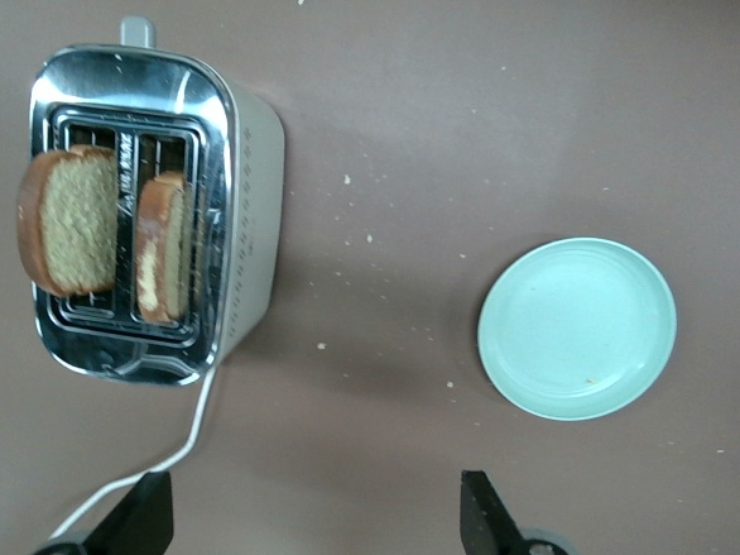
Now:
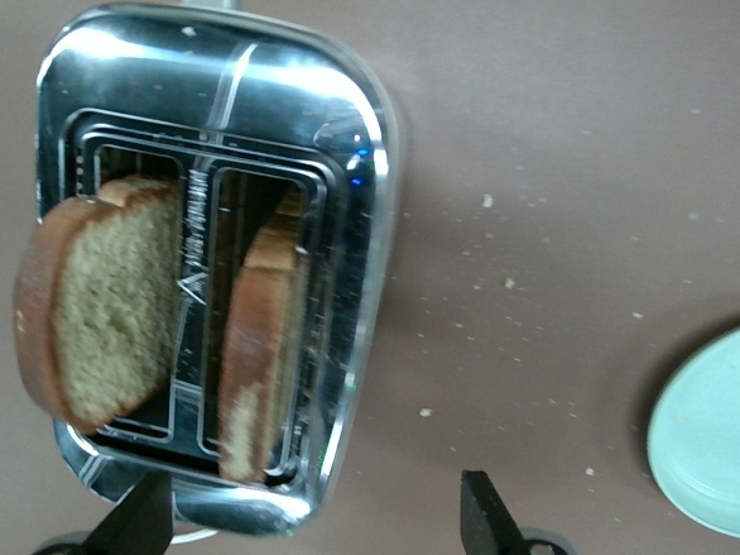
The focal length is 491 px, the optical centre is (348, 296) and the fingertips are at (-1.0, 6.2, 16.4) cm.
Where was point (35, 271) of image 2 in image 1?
[31, 180]
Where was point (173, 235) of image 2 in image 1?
[115, 182]
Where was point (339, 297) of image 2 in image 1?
[211, 205]
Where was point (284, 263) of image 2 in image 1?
[176, 182]
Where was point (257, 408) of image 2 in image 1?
[157, 254]
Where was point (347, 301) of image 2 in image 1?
[216, 206]
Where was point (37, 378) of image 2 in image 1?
[29, 247]
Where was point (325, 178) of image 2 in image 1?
[198, 134]
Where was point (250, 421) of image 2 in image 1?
[153, 263]
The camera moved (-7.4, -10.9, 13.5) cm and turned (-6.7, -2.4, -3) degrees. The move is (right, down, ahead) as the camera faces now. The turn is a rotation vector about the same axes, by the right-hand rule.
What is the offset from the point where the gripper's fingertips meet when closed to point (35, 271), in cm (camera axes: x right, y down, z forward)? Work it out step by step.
Same point in image 1: (31, 180)
Lens distortion: small
With the camera's turn undone = (31, 180) rotated by (6.7, 2.4, 3) degrees = (56, 105)
Shift in y = 105 − 271 = -166 px
Pixels from centre = 105 − 296 = -191 px
Depth = (focal length × move down − pixels from centre × move ahead) / shift = (491 × (-10.9) − (-191) × 13.5) / (-166) = (-5351.9 − (-2578.5)) / (-166) = -2773.4 / (-166) = 16.7 cm
Right of the camera ≈ -10.8 cm
Down from the camera ≈ -0.9 cm
From the fingertips = (right, down, depth) − fingertips = (-10.8, -0.9, 16.7) − (-1.0, 6.2, 16.4) = (-9.8, -7.1, 0.3) cm
Between the fingers? no
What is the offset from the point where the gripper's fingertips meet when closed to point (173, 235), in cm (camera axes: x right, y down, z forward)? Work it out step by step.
Same point in image 1: (115, 182)
Lens distortion: small
With the camera's turn undone = (115, 182) rotated by (6.7, 2.4, 3) degrees = (140, 110)
Shift in y = 110 − 235 = -125 px
Pixels from centre = 110 − 296 = -186 px
Depth = (focal length × move down − pixels from centre × move ahead) / shift = (491 × (-10.9) − (-186) × 13.5) / (-125) = (-5351.9 − (-2511)) / (-125) = -2840.9 / (-125) = 22.7 cm
Right of the camera = (x − centre x) × depth / focal length = (173 − 348) × 22.7 / 491 = -8.1 cm
Down from the camera = (y − centre y) × depth / focal length = (235 − 296) × 22.7 / 491 = -2.8 cm
From the fingertips = (right, down, depth) − fingertips = (-8.1, -2.8, 22.7) − (-1.0, 6.2, 16.4) = (-7.1, -9.0, 6.3) cm
Between the fingers? no
